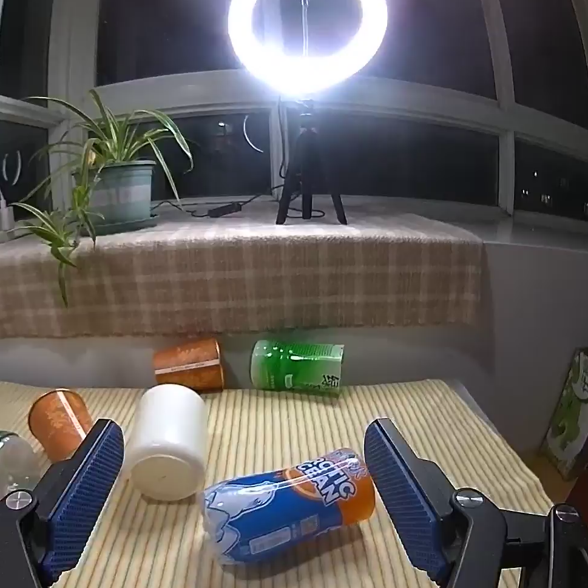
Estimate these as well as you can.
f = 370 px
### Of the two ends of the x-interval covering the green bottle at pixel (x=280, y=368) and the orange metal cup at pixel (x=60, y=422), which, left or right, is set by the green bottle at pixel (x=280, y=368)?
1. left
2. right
2

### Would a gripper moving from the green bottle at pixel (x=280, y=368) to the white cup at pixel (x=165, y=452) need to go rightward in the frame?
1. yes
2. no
2

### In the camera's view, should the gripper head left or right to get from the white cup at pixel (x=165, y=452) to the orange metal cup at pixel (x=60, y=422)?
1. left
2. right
1

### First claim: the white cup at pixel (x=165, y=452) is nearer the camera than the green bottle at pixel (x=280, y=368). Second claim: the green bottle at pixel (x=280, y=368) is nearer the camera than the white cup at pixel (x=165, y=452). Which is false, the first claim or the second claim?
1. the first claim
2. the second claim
2

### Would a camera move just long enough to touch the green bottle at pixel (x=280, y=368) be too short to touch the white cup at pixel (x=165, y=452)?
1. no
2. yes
1

